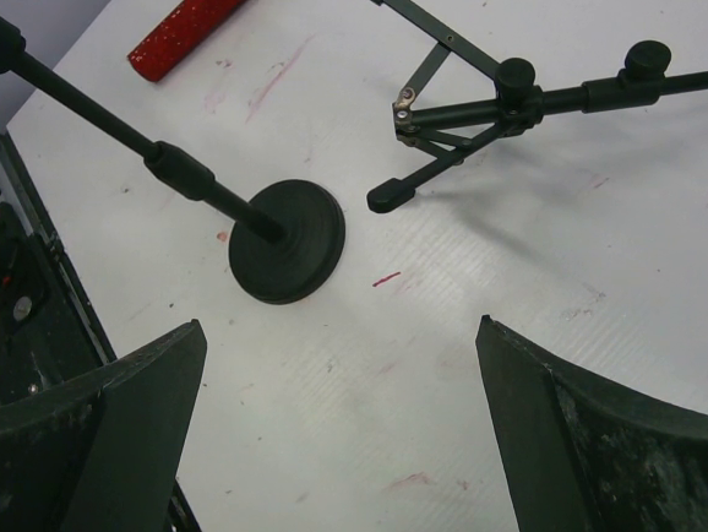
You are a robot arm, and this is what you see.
the surface at (649, 26) vs the surface at (360, 70) nearer:
the surface at (649, 26)
straight-line distance the surface at (360, 70) to the surface at (581, 61):
19 centimeters
the surface at (649, 26) distance from the surface at (616, 495):
38 centimeters
the surface at (581, 61) vs the surface at (616, 495) nearer:
the surface at (616, 495)
